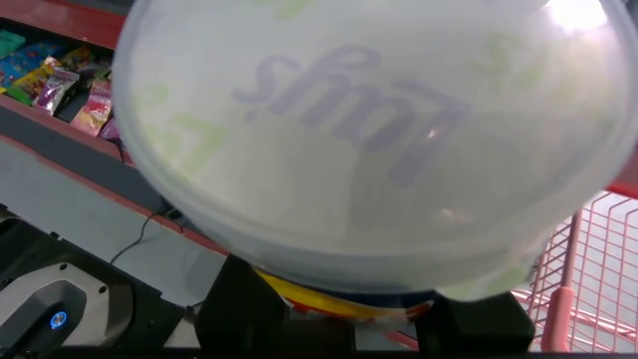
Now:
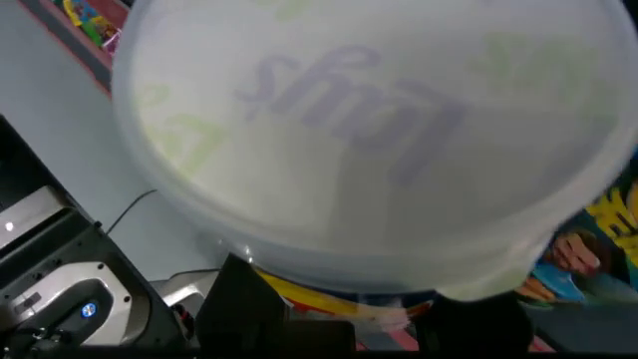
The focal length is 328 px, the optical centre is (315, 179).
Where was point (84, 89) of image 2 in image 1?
[27, 169]
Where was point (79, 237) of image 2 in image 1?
[32, 249]
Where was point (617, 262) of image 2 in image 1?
out of view
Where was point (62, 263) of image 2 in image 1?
[16, 278]
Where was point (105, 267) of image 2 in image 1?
[69, 266]
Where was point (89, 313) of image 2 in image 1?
[59, 323]
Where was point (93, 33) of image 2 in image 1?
[20, 94]
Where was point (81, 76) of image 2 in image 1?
[21, 158]
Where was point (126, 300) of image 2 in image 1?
[101, 291]
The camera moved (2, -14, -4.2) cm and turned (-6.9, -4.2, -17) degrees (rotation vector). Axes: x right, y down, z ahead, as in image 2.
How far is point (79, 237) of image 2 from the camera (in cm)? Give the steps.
Match in image 1: (32, 249)
Lens distortion: small
With the camera's turn undone = (32, 249) rotated by (6.9, 4.2, 17) degrees = (70, 130)
Disparity in y = 130 - 237 = -107 px
Pixels from centre = 130 - 179 = -49 px
Depth = (focal length * move down - pixels from centre * move ahead) / disparity = (328 * (-14) - (-49) * (-4.2)) / (-107) = (-4592 - 205.8) / (-107) = -4797.8 / (-107) = 44.8 cm
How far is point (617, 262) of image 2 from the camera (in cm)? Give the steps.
Match in image 1: out of view, so can't triangulate
Depth: about 16.7 cm
